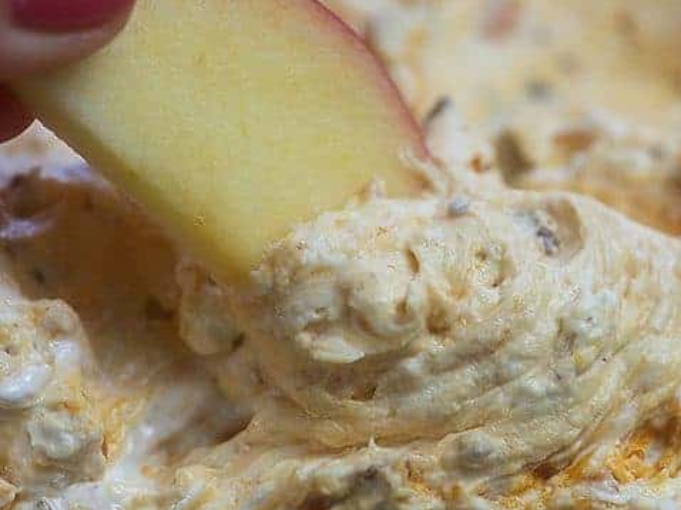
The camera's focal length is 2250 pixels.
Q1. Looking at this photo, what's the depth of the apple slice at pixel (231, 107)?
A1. 203 millimetres

